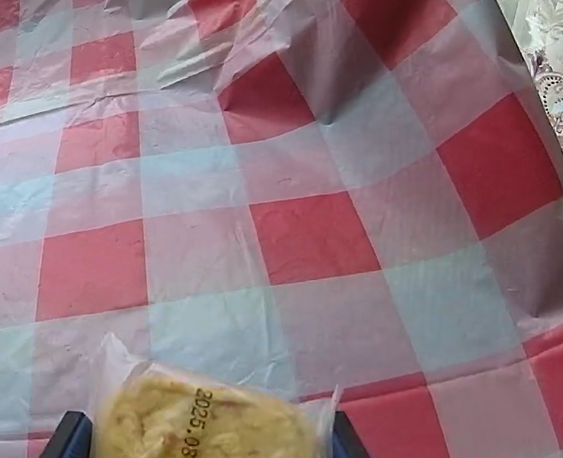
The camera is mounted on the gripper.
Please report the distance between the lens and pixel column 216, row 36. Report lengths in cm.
32.5
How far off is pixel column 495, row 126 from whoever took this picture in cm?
21.1
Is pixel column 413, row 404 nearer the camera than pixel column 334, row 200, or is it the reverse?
pixel column 413, row 404
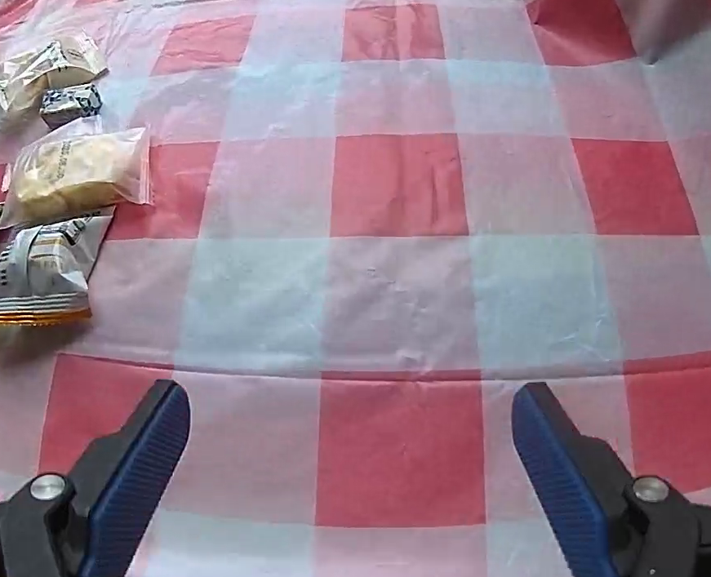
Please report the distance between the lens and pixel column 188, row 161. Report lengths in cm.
22.3
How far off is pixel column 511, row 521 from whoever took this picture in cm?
14.9
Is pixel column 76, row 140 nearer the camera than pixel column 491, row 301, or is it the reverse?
pixel column 491, row 301
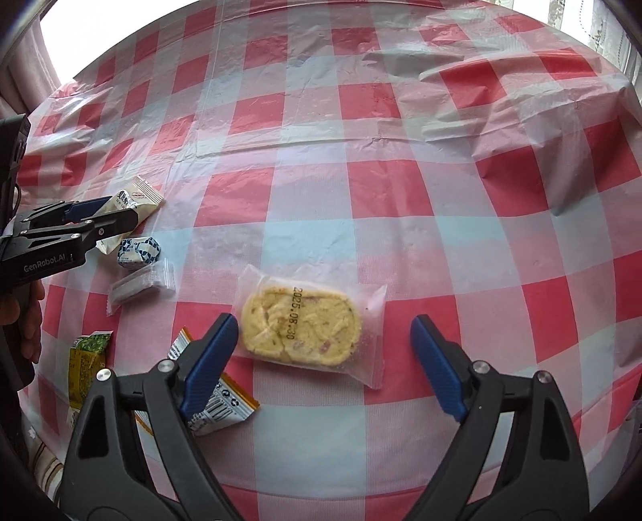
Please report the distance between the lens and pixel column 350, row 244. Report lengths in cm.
14.7
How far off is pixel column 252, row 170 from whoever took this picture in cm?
18.3
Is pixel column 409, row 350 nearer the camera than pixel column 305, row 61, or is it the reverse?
pixel column 409, row 350
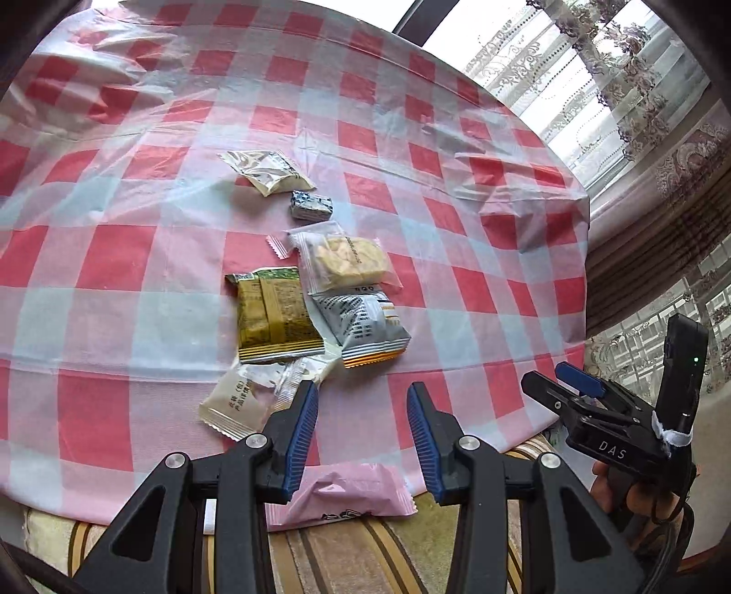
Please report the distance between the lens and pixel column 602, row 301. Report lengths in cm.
120.0
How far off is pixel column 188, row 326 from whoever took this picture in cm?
14.8
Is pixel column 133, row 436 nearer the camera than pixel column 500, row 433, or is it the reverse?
pixel column 133, row 436
